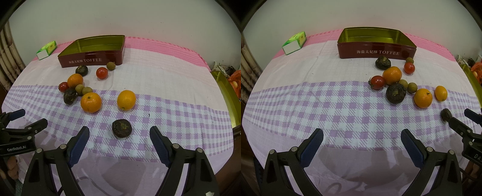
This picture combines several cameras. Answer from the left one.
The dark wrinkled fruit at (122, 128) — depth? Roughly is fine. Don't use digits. fifteen centimetres
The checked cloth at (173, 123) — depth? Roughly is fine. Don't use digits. seventeen centimetres
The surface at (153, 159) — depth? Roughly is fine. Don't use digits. thirteen centimetres
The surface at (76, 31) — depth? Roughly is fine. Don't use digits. forty-one centimetres
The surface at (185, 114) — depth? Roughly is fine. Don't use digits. eighteen centimetres
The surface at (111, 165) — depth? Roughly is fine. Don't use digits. thirteen centimetres
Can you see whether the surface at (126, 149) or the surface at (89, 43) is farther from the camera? the surface at (89, 43)
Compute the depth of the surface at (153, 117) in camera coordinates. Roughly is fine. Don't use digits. eighteen centimetres
